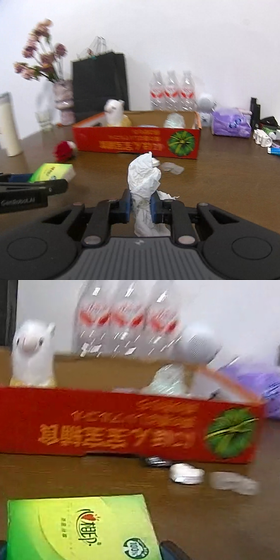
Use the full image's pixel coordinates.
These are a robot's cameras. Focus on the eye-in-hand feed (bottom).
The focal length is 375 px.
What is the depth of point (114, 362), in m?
0.546
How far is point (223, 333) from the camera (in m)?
0.696
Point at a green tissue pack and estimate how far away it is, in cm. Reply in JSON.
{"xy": [82, 547], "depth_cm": 13.7}
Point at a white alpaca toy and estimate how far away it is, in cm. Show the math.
Position in the image: (32, 353)
Edge pixels: (11, 353), (53, 354)
Apparent size = sqrt((53 - 11)^2 + (354 - 353)^2) = 42 px
Real size ≈ 5.1 cm
Distance from the camera = focal length * real size / apparent size = 375 * 5.1 / 42 = 45.5 cm
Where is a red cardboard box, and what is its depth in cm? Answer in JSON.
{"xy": [107, 429], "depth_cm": 35.5}
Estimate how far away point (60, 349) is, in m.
0.695
